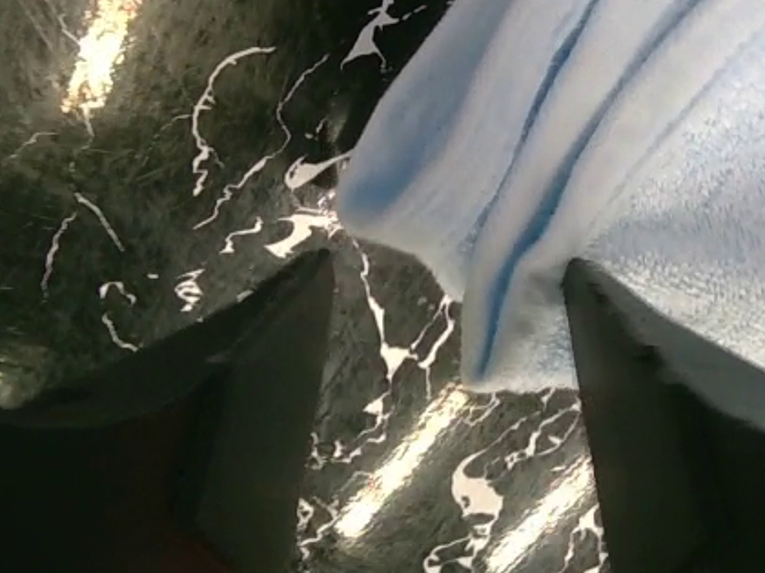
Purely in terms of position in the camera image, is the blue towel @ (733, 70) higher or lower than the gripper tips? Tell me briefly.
In the camera image, the blue towel @ (733, 70) appears higher than the gripper tips.

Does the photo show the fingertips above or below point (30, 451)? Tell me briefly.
The fingertips appear above point (30, 451) in the photo.

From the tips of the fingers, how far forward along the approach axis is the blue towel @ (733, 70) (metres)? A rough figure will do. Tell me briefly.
Still 0.02 m.

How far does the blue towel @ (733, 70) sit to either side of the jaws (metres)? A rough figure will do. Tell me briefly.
Should be 0.05 m right.

